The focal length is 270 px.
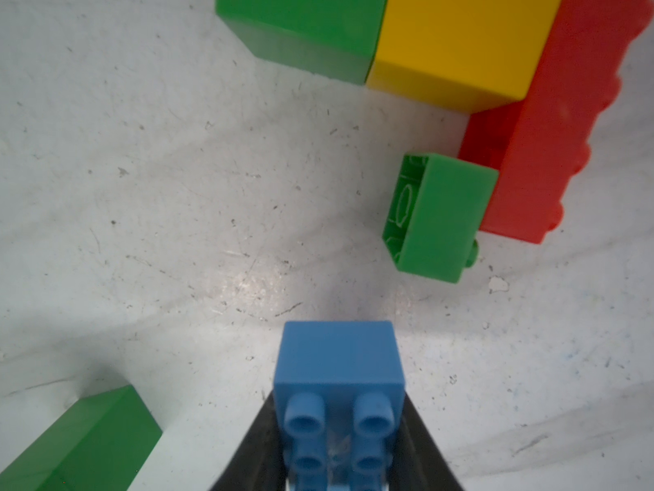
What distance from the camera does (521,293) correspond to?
0.374 ft

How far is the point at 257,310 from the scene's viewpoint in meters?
0.123

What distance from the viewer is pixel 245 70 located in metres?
0.097

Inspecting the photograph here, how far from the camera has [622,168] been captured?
0.098m

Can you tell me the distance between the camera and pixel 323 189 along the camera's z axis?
10.7 cm

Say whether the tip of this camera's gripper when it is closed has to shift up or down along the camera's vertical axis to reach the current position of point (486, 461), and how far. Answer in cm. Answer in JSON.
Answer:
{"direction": "down", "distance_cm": 5.6}

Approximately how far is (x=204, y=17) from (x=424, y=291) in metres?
0.123

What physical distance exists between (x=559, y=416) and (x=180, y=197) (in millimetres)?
199

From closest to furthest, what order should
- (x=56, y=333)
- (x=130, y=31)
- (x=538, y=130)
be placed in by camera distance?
1. (x=538, y=130)
2. (x=130, y=31)
3. (x=56, y=333)

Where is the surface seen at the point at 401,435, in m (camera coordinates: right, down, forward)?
(0.020, 0.047, 0.073)

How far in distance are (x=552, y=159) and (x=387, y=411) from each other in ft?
0.242

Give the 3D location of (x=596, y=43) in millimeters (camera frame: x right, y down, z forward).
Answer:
(64, -44, 62)

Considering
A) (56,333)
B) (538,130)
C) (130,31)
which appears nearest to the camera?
(538,130)

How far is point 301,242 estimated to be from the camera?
113 mm

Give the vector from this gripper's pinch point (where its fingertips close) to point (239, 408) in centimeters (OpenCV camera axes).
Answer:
(-4.8, 2.5, 4.4)

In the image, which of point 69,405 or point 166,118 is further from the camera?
point 69,405

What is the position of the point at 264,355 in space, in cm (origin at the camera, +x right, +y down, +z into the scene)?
(-2.9, 4.8, 13.0)

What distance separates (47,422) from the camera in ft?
0.489

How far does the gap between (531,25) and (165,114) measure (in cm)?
11.4

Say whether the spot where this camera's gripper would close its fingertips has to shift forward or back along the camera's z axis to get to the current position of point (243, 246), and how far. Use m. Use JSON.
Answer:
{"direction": "forward", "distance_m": 0.020}

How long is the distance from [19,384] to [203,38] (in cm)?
17.6

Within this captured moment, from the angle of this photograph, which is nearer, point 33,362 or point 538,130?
point 538,130

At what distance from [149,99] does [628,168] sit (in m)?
0.178

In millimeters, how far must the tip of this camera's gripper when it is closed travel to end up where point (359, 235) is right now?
57

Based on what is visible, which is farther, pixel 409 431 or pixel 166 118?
pixel 166 118

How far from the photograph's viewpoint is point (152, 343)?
0.131 meters

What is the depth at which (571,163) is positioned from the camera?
0.070 m
